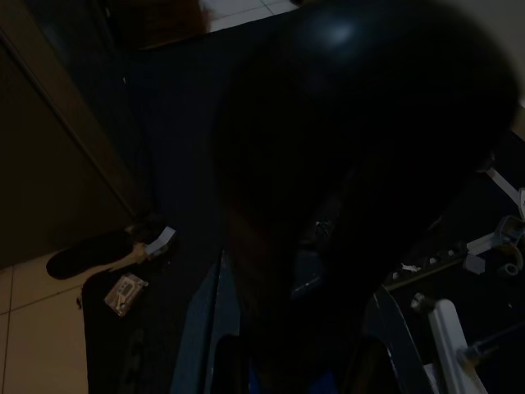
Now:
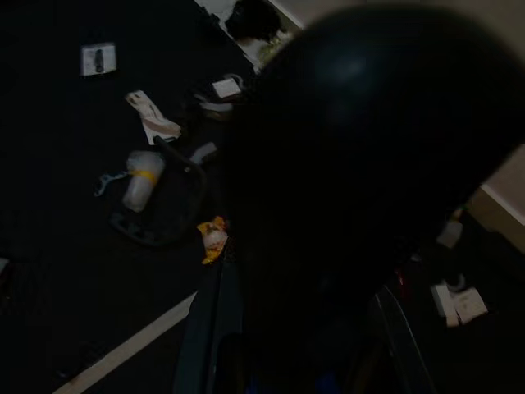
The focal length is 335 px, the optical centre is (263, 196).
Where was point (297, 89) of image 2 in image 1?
moved
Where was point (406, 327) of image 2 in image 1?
on the gripper
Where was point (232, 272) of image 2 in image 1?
on the gripper
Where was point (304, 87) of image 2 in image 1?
moved
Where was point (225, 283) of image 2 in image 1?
on the gripper
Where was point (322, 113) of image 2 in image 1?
on the gripper
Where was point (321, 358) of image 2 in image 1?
on the gripper
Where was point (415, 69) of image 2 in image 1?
on the gripper
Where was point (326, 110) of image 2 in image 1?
on the gripper
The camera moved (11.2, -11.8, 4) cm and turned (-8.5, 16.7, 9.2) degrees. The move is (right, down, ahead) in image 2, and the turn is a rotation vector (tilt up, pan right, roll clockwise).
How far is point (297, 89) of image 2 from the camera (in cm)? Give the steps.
In image 1: it moved, so can't triangulate
Depth: about 4.5 cm
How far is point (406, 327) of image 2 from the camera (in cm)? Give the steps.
In image 1: it moves with the camera, so can't triangulate
Depth: about 7.1 cm
